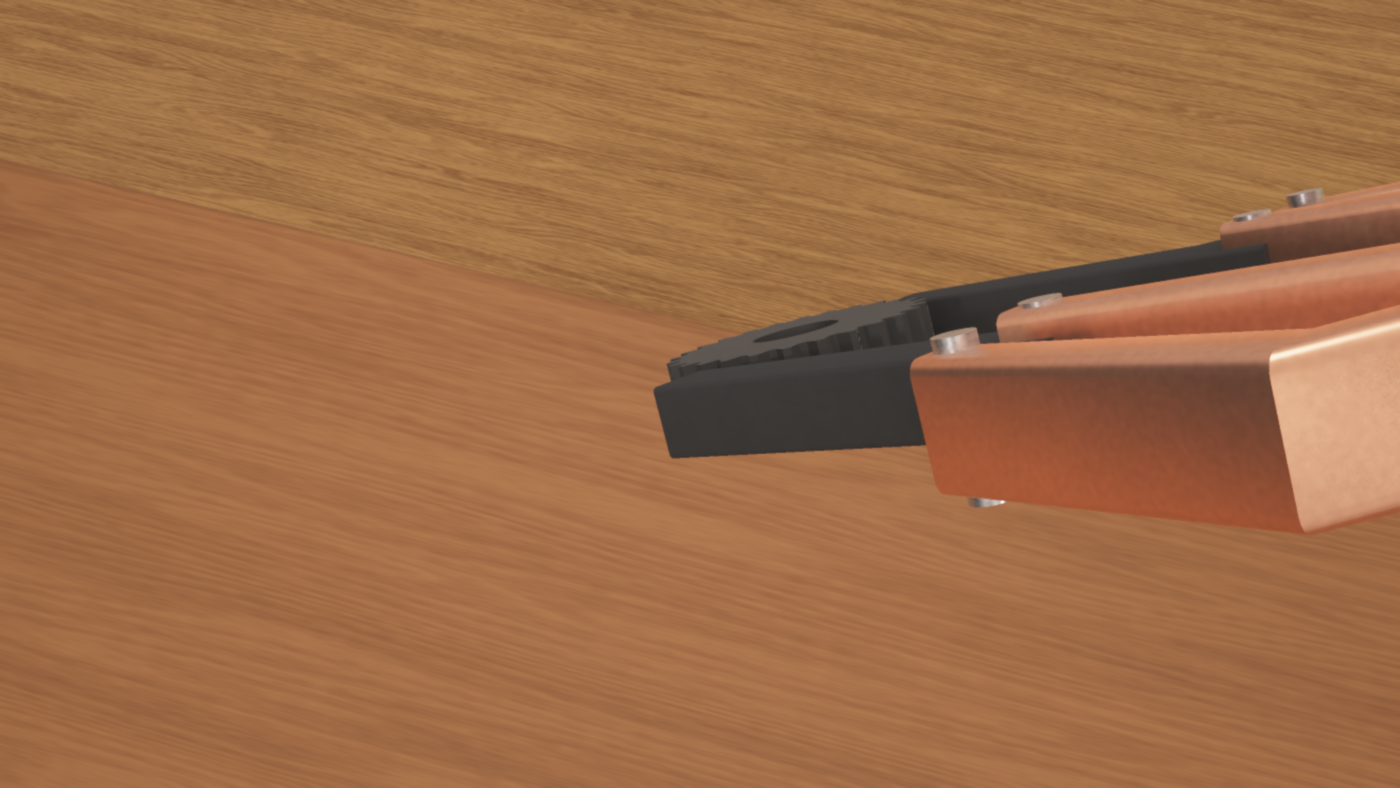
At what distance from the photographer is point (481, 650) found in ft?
1.459

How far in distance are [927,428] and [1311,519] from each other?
44 mm

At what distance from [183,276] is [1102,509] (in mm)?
438

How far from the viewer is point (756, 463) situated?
470mm

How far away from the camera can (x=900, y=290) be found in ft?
5.124

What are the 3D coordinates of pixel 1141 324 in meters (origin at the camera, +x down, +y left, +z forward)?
(-0.007, -0.042, 0.142)

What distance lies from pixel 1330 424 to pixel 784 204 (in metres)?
1.525

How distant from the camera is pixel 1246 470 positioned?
107 millimetres

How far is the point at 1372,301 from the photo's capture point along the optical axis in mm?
128

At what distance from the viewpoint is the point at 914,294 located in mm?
227

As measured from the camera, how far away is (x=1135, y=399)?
0.115 meters

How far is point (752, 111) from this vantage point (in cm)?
167.0

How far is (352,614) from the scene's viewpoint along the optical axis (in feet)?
1.478

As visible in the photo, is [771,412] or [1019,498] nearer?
[1019,498]

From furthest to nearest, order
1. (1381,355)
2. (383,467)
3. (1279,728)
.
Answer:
1. (383,467)
2. (1279,728)
3. (1381,355)

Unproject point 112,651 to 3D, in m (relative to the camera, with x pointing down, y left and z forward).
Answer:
(0.077, 0.175, 0.447)

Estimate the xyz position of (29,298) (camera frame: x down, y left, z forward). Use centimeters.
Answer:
(-3.2, 22.5, 50.4)

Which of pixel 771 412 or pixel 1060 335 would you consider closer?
pixel 1060 335

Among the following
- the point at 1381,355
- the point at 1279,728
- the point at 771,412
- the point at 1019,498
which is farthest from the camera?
the point at 1279,728

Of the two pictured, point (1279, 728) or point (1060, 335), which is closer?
point (1060, 335)

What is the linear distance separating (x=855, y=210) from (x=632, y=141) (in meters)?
0.259

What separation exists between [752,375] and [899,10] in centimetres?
162.9
